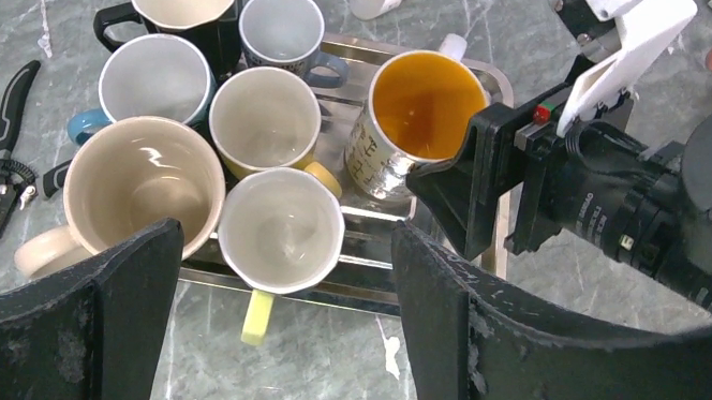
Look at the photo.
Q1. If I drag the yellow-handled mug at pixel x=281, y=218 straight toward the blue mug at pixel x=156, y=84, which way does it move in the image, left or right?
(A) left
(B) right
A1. A

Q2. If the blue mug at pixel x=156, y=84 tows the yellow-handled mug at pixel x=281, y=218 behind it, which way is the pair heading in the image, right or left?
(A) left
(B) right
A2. A

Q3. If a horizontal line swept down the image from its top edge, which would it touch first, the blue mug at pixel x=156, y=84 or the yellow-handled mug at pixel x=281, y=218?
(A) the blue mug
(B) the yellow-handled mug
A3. A

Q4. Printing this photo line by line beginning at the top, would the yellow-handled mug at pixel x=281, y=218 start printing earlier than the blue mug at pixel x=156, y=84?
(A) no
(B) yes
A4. A

